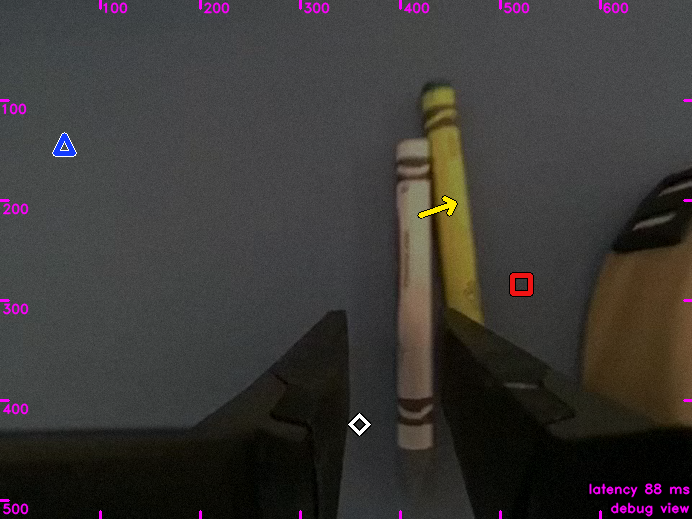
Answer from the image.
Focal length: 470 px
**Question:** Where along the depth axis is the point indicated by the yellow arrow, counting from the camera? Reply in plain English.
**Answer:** It's about 12.0 cm away.

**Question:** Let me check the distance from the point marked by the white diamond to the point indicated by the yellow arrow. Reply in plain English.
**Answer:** The distance is about 6.1 cm.

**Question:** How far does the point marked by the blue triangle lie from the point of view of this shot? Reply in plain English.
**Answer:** Approximately 11.9 cm.

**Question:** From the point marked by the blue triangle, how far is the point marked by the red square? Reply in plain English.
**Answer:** They're about 12.4 cm apart.

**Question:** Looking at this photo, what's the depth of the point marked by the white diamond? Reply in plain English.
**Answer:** Around 11.7 cm.

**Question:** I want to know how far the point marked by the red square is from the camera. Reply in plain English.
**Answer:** Estimated at 12.6 cm.

